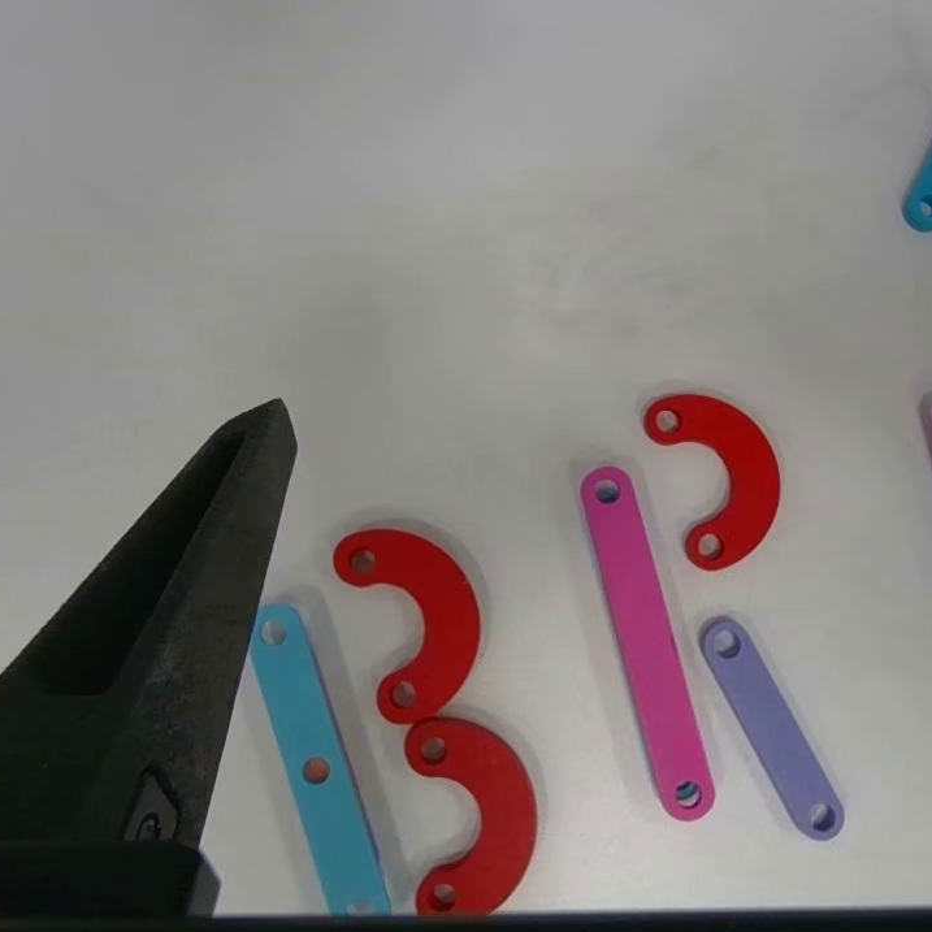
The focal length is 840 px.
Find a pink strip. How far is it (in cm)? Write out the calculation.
Position in the image: (636, 602)
Opposite edges: (601, 468), (693, 819)
Span in the image = sqrt((693 - 601)^2 + (819 - 468)^2) = 363 px
True span ≈ 13.2 cm
Depth = focal length * true span / span in the image = 840 * 13.2 / 363 = 30.5 cm
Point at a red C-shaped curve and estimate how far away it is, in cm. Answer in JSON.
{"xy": [381, 556], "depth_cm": 30.8}
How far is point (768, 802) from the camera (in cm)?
31.1
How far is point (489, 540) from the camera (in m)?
0.318
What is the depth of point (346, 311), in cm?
32.8
